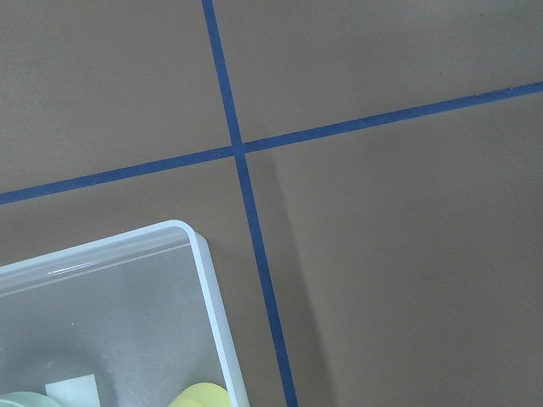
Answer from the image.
Q1. Please determine how far apart the surface at x=377, y=77 and the surface at x=80, y=308 are. Use a full sentence.
A1. The distance of the surface at x=377, y=77 from the surface at x=80, y=308 is about 34.8 cm.

Q2. Say the depth of the surface at x=153, y=45. Use a full sentence.
A2. The distance from the camera to the surface at x=153, y=45 is 37.2 cm.

Q3. How much is the distance from the surface at x=312, y=383 to the surface at x=482, y=85? Use a full sentence.
A3. The distance from the surface at x=312, y=383 to the surface at x=482, y=85 is 32.1 cm.

Q4. Tell me how far into the scene the surface at x=312, y=383 sits, measured from the camera. Use a full sentence.
A4. Relative to the camera, the surface at x=312, y=383 sits at a depth of 35.7 cm.

Q5. What's the distance from my viewpoint to the surface at x=80, y=308? Use a full sentence.
A5. In this image, the depth of the surface at x=80, y=308 is roughly 35.7 cm.

Q6. Is the surface at x=377, y=77 less than 80 cm out from the lens? (yes/no)
A6. Yes.

